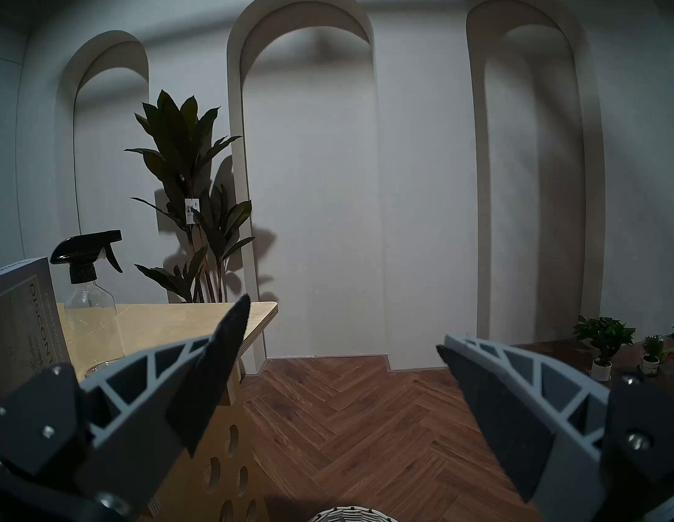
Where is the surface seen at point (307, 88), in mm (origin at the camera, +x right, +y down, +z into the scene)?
(-176, -1005, 1668)

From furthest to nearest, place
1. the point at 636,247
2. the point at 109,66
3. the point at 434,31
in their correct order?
1. the point at 109,66
2. the point at 636,247
3. the point at 434,31

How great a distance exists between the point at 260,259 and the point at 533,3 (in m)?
2.360

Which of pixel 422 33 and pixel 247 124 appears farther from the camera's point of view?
pixel 247 124

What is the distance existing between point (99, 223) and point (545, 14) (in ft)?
10.680

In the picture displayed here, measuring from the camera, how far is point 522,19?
1.504m

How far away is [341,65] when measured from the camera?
1.632m

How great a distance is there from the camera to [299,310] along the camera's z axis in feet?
6.238

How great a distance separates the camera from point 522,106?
1601 mm

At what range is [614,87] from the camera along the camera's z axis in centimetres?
135.3

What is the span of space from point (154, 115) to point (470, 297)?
1.806m

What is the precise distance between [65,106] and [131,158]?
681 millimetres

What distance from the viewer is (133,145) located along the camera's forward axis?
177.7cm

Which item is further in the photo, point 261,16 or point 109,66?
point 109,66

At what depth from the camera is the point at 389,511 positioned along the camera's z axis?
0.839 m

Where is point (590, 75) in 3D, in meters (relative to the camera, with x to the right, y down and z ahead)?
(1.487, -1.081, 1.397)

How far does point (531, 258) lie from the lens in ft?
5.709
